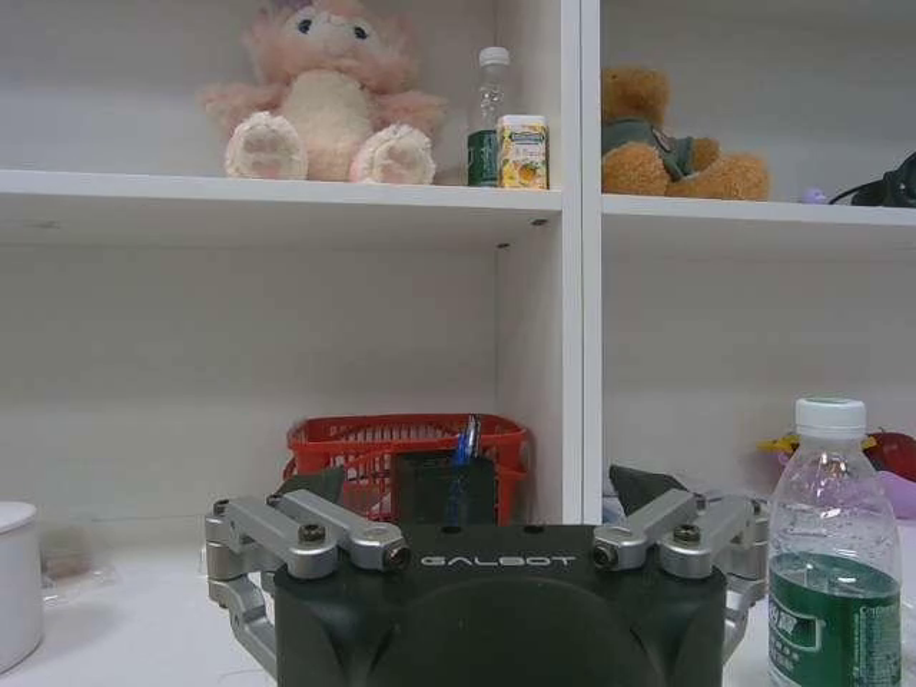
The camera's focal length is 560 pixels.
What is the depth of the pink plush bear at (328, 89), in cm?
57.1
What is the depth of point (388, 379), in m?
0.72
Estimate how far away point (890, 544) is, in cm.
28.4
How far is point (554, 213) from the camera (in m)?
0.52
